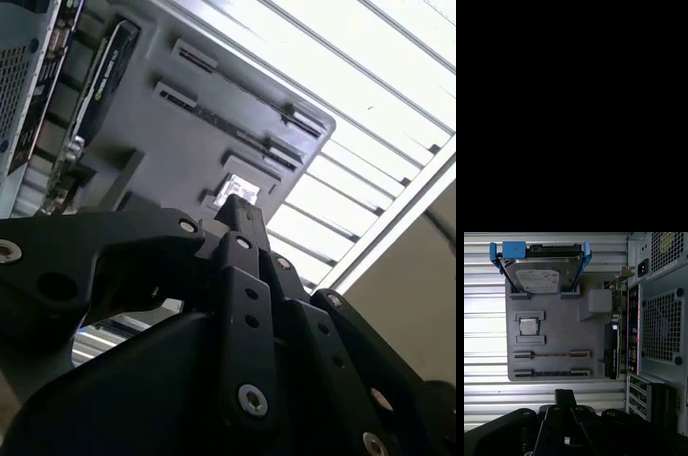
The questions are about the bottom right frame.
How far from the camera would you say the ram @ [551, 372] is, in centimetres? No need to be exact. 37 centimetres
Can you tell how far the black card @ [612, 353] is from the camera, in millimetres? 301 millimetres
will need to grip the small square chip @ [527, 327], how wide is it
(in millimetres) 35 millimetres
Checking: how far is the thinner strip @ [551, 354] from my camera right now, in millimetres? 366 millimetres
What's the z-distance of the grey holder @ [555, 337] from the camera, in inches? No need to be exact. 14 inches
